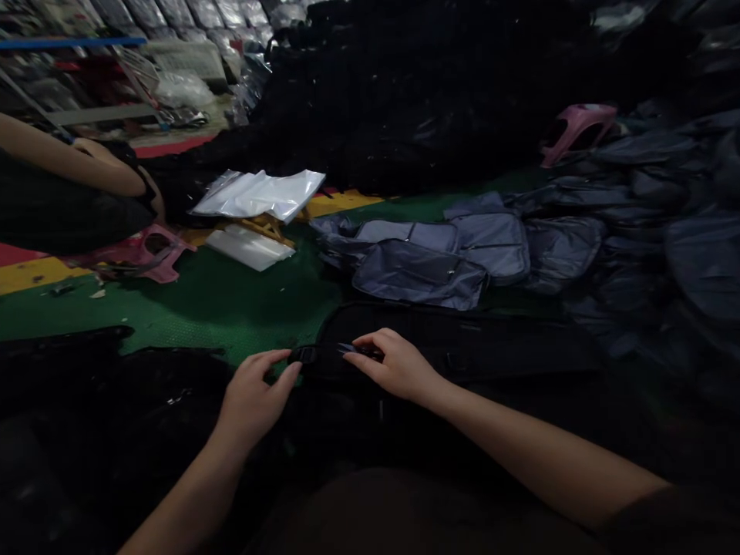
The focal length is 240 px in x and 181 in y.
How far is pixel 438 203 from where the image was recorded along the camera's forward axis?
146.3 centimetres

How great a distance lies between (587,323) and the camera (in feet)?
3.132

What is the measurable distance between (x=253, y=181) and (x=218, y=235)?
426 mm

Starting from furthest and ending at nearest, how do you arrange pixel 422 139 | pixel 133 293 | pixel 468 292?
pixel 422 139, pixel 133 293, pixel 468 292

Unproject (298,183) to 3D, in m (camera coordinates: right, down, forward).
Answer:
(-0.344, -0.595, 1.164)

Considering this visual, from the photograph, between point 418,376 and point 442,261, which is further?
point 442,261

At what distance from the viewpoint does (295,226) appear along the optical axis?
139.9 cm

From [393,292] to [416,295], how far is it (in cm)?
8.8

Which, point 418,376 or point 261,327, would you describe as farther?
point 261,327

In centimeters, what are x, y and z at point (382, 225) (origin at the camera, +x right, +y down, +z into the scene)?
(6.1, -35.1, 123.8)

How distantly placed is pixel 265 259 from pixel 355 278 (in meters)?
0.536

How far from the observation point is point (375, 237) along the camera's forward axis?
1142mm

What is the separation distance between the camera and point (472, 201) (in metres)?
1.431

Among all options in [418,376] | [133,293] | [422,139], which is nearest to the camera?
[418,376]

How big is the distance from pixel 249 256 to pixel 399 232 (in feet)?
2.495

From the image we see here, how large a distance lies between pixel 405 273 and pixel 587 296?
76.1 cm

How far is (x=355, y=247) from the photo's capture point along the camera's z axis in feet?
3.373

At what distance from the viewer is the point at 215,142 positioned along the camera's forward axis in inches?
56.20

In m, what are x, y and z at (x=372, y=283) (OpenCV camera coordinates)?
(0.008, 0.029, 0.913)

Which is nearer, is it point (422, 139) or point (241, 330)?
point (241, 330)

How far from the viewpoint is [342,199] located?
1599mm

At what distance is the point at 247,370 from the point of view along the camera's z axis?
0.959 ft

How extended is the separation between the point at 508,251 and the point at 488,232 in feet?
0.471
